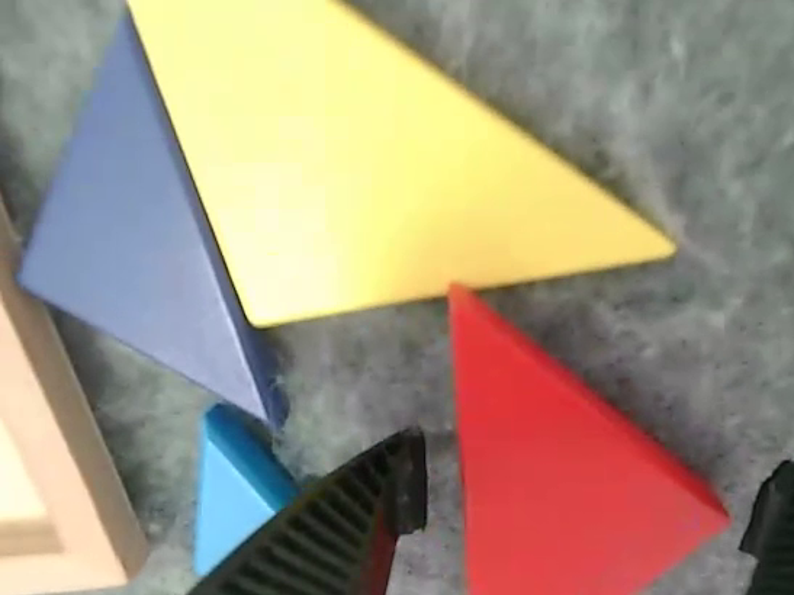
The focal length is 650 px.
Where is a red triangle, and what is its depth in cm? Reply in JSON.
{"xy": [552, 501], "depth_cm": 12.6}
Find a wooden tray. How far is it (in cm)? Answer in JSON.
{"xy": [51, 465], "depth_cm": 12.7}
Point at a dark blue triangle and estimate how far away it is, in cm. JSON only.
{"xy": [138, 247], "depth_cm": 11.3}
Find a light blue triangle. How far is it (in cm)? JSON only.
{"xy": [234, 486], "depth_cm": 12.8}
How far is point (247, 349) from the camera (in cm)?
12.1
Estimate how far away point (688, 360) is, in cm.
12.3
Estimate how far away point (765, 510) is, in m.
0.107
